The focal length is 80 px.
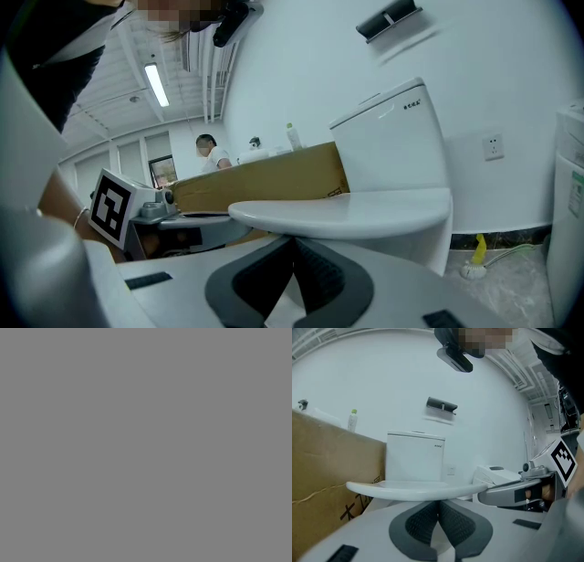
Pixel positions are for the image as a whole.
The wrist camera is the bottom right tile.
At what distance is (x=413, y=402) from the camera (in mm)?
740

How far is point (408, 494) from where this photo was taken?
3.20 inches

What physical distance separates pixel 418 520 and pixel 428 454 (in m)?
0.45

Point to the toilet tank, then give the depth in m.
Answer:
(416, 456), 0.478 m

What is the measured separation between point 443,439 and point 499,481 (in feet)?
1.77

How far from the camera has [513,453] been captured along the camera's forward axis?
124.8 centimetres

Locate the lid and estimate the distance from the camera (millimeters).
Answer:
[421, 490], 88 millimeters

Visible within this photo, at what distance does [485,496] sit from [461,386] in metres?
1.17

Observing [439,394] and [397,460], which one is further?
[439,394]

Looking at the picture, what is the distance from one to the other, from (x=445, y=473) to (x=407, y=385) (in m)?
0.95

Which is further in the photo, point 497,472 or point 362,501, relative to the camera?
point 497,472

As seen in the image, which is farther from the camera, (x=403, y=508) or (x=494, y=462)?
(x=494, y=462)

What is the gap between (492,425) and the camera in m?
1.06

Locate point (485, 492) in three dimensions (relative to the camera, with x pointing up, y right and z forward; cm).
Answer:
(-7.6, 7.7, 11.6)

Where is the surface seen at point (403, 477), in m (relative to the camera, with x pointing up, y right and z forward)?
(-0.181, -0.197, 0.446)

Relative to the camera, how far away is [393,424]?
2.218ft

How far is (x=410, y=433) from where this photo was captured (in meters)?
0.48

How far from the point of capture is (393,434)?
17.73 inches

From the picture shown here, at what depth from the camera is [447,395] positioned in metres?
0.86
